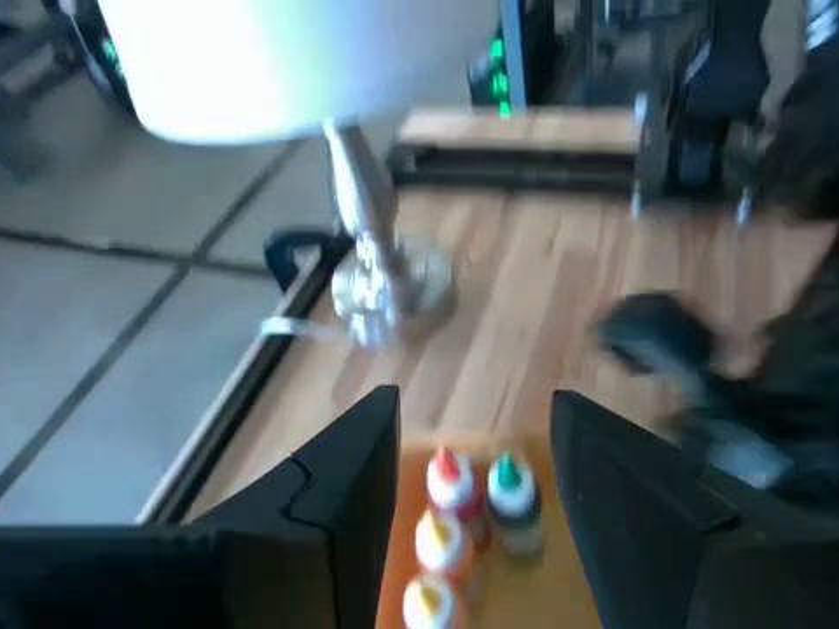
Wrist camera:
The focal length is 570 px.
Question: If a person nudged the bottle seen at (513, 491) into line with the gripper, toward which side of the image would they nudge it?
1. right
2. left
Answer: 2

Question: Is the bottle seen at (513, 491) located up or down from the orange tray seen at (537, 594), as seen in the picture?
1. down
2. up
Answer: 2

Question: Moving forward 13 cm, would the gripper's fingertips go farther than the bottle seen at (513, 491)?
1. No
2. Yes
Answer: 1

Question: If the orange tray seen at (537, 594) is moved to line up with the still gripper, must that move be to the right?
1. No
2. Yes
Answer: 1

